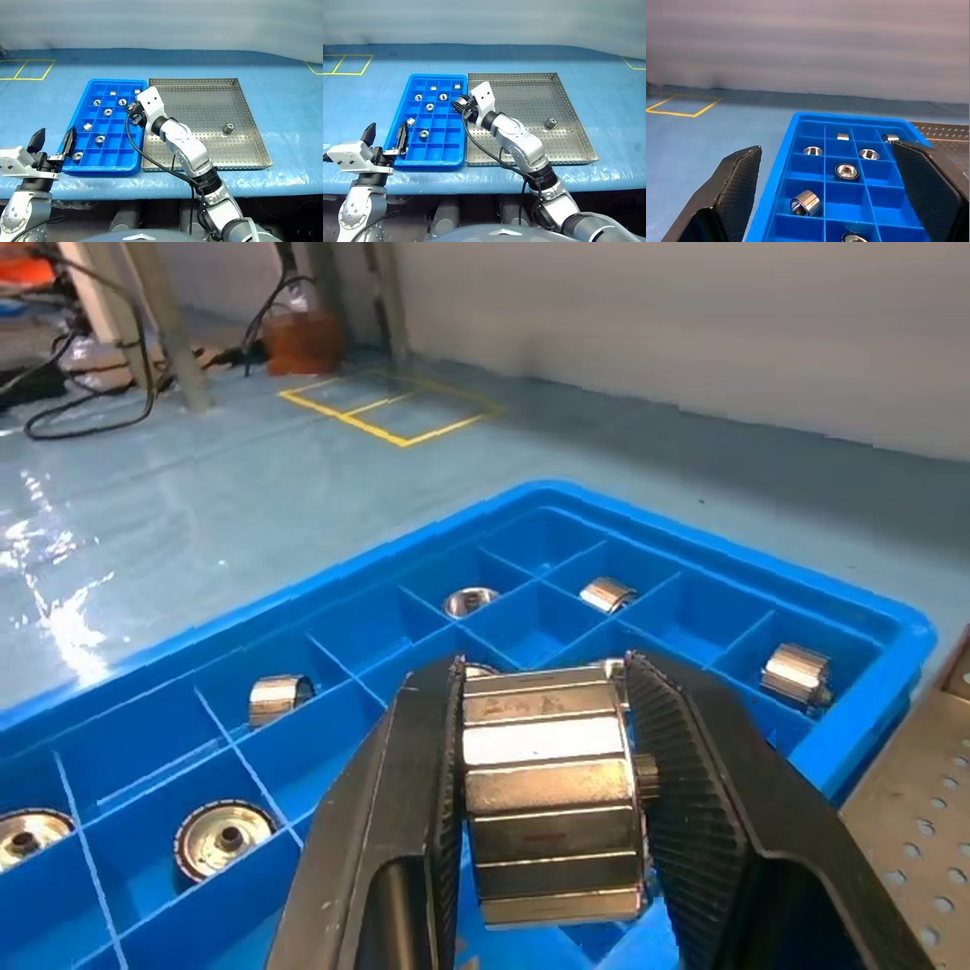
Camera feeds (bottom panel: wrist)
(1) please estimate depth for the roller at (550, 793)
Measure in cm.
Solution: About 7.6 cm.
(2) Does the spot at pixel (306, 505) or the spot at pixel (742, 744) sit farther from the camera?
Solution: It's the spot at pixel (306, 505).
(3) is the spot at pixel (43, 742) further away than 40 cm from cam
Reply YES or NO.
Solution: NO
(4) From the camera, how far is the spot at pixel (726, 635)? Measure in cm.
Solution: Estimated at 29.9 cm.
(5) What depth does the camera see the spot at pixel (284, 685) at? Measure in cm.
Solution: It's roughly 26.4 cm from the lens.
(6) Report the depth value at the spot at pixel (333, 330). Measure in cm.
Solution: Somewhere near 89.5 cm.
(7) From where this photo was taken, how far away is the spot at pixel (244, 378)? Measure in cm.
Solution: Maybe 88.4 cm.
